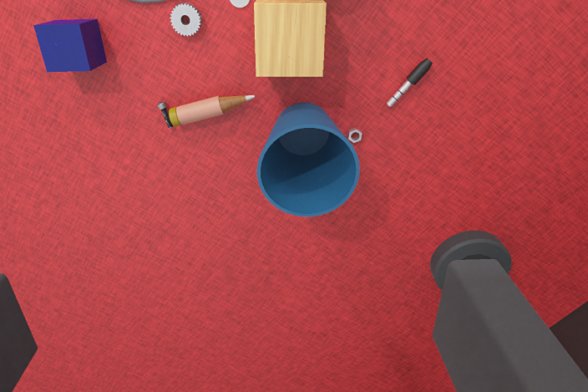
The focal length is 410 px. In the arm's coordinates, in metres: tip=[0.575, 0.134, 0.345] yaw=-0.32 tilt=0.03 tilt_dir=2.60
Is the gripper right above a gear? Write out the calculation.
Gear: at (179, 20)
Where the gripper would land: (271, 56)
Offset right in the picture ≈ -0.083 m
Offset up in the picture ≈ 0.024 m
Picture right, in the arm's axes = (cos(yaw), sin(yaw)) = (cos(-0.32), sin(-0.32)) = (0.949, -0.315)
Picture up, in the arm's axes = (-sin(yaw), cos(yaw)) = (0.315, 0.949)
Move = offset right * picture right + offset up * picture up = -0.083 * (0.949, -0.315) + 0.024 * (0.315, 0.949) = (-0.071, 0.049) m
New position = tip + move = (0.575, 0.134) + (-0.071, 0.049) = (0.504, 0.183) m
Distance to move = sqrt((-0.071)^2 + 0.049^2) = 0.086 m
Lined up (within 0.02 m)? 0.086 >= 0.02, so no
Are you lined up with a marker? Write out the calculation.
Marker: at (205, 109)
Where the gripper would land: (271, 56)
Offset right in the picture ≈ -0.067 m
Offset up in the picture ≈ -0.055 m
Picture right, in the arm's axes = (cos(yaw), sin(yaw)) = (cos(-0.32), sin(-0.32)) = (0.949, -0.315)
Picture up, in the arm's axes = (-sin(yaw), cos(yaw)) = (0.315, 0.949)
Move = offset right * picture right + offset up * picture up = -0.067 * (0.949, -0.315) + (-0.055) * (0.315, 0.949) = (-0.081, -0.031) m
New position = tip + move = (0.575, 0.134) + (-0.081, -0.031) = (0.494, 0.103) m
Distance to move = sqrt((-0.081)^2 + (-0.031)^2) = 0.087 m
Lined up (within 0.02 m)? 0.087 >= 0.02, so no
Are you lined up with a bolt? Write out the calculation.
Bolt: at (164, 113)
Where the gripper would land: (271, 56)
Offset right in the picture ≈ -0.110 m
Offset up in the picture ≈ -0.063 m
Picture right, in the arm's axes = (cos(yaw), sin(yaw)) = (cos(-0.32), sin(-0.32)) = (0.949, -0.315)
Picture up, in the arm's axes = (-sin(yaw), cos(yaw)) = (0.315, 0.949)
Move = offset right * picture right + offset up * picture up = -0.110 * (0.949, -0.315) + (-0.063) * (0.315, 0.949) = (-0.124, -0.025) m
New position = tip + move = (0.575, 0.134) + (-0.124, -0.025) = (0.451, 0.109) m
Distance to move = sqrt((-0.124)^2 + (-0.025)^2) = 0.126 m
Lined up (within 0.02 m)? 0.126 >= 0.02, so no
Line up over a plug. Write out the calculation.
Plug: at (412, 79)
Where the gripper would land: (271, 56)
Offset right in the picture ≈ 0.131 m
Offset up in the picture ≈ -0.031 m
Picture right, in the arm's axes = (cos(yaw), sin(yaw)) = (cos(-0.32), sin(-0.32)) = (0.949, -0.315)
Picture up, in the arm's axes = (-sin(yaw), cos(yaw)) = (0.315, 0.949)
Move = offset right * picture right + offset up * picture up = 0.131 * (0.949, -0.315) + (-0.031) * (0.315, 0.949) = (0.115, -0.071) m
New position = tip + move = (0.575, 0.134) + (0.115, -0.071) = (0.690, 0.063) m
Distance to move = sqrt(0.115^2 + (-0.071)^2) = 0.135 m
Already lined up (within 0.02 m)? 0.135 >= 0.02, so no
